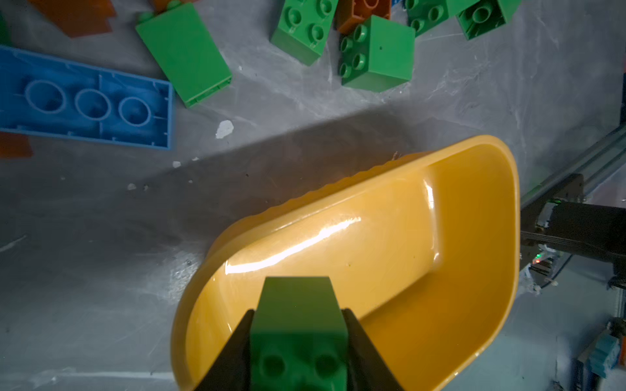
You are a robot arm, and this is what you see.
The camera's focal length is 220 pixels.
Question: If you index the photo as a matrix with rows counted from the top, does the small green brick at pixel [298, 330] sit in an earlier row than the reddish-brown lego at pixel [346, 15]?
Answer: no

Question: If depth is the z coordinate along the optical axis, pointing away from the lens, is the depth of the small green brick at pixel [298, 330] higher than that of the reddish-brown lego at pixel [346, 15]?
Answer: no

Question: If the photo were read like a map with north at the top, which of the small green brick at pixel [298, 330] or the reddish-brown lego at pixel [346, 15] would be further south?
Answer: the small green brick

